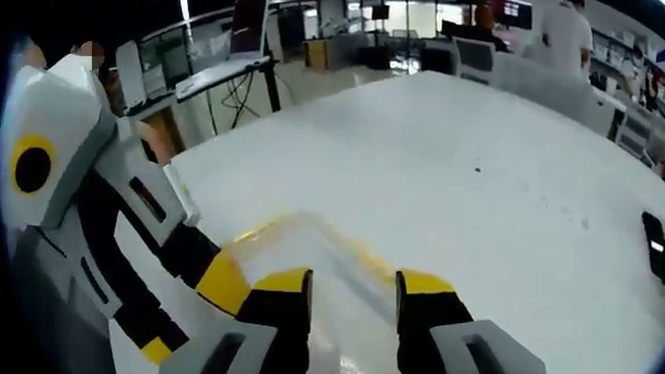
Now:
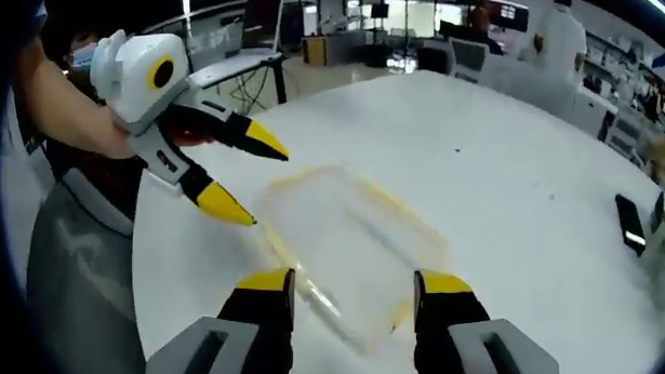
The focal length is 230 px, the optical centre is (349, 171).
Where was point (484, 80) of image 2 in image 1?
[493, 81]
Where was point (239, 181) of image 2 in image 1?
[215, 212]
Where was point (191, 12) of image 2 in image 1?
[191, 18]
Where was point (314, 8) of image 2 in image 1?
[314, 11]
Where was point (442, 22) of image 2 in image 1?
[444, 22]
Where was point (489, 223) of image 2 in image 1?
[518, 268]
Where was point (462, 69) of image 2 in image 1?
[467, 69]
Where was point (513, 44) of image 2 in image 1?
[517, 42]
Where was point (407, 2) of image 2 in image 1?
[407, 3]
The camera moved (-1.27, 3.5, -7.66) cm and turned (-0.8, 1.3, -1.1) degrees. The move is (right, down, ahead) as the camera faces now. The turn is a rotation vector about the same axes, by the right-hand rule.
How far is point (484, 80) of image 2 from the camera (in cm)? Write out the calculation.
Match in image 1: (493, 81)
Lens distortion: too large to triangulate
Estimated depth: about 82.7 cm
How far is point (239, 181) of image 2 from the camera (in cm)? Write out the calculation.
Match in image 1: (215, 212)
Lens distortion: too large to triangulate
Estimated depth: about 35.9 cm
